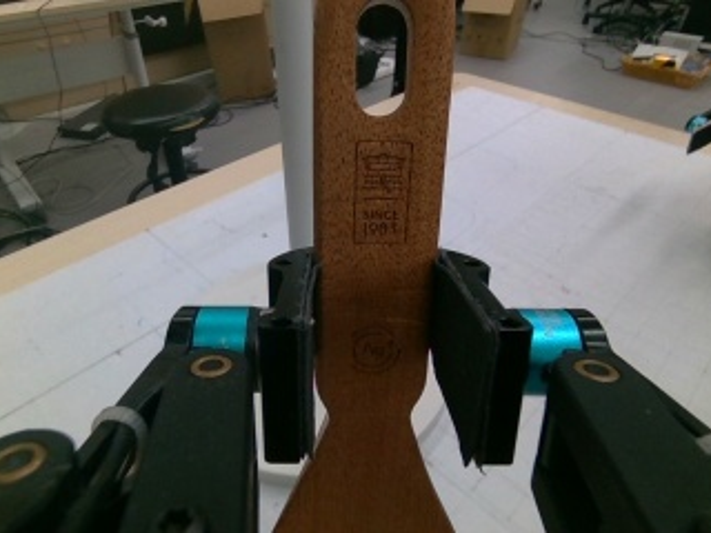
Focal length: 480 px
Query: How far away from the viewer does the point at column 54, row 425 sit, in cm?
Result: 30.7
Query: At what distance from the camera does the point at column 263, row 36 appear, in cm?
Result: 221.2
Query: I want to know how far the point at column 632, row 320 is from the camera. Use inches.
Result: 16.1
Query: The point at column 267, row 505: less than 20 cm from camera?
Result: No.
